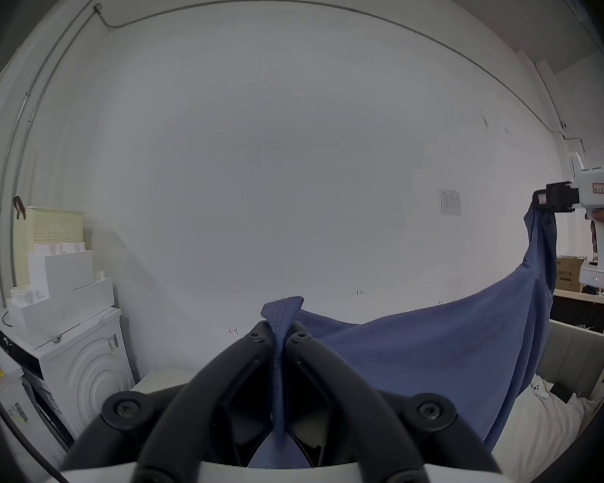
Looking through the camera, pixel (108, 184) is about eighty-three centimetres away.
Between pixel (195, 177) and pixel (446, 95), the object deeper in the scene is pixel (446, 95).
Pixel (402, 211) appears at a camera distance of one hundred eleven centimetres.
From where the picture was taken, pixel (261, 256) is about ninety-nine centimetres away.
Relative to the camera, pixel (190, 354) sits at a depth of ninety-four centimetres.
